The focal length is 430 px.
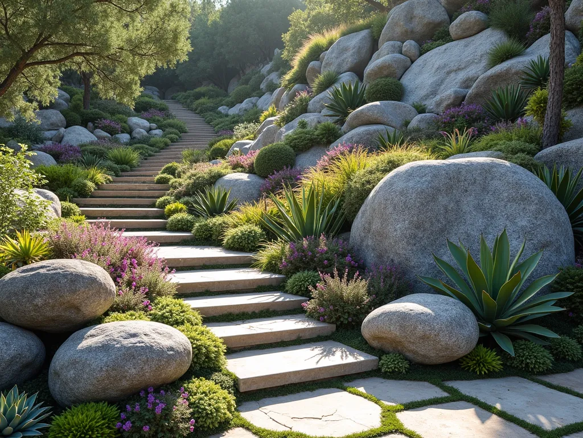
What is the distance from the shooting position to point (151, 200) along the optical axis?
477 inches

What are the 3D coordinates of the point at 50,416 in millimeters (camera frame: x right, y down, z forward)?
(-2065, 1690, 3688)

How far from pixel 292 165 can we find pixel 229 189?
2155 mm

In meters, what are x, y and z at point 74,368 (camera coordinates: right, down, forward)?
(-1.83, 1.25, 3.63)

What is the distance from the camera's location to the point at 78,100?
2445 centimetres

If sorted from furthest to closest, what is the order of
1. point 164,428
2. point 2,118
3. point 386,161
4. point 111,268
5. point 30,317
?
1. point 2,118
2. point 386,161
3. point 111,268
4. point 30,317
5. point 164,428

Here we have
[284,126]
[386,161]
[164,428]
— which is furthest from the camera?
[284,126]

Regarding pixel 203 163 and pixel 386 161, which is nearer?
pixel 386 161

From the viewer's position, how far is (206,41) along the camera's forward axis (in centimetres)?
3975

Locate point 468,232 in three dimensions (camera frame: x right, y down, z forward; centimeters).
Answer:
(255, 19, 620)

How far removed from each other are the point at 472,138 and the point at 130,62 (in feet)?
31.3

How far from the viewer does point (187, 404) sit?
12.1 feet

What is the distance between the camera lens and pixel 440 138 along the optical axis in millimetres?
11234

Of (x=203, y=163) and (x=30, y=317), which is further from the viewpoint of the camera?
(x=203, y=163)

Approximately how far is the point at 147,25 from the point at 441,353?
12096mm

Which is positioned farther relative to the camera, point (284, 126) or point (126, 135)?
point (126, 135)

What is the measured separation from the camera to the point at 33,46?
10320 millimetres

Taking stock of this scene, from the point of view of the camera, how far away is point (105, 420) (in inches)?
132

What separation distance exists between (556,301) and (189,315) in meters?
4.77

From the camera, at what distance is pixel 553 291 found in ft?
18.5

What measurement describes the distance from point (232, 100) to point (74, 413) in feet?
102

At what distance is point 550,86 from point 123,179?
39.8 feet

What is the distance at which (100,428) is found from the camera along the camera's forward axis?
330cm
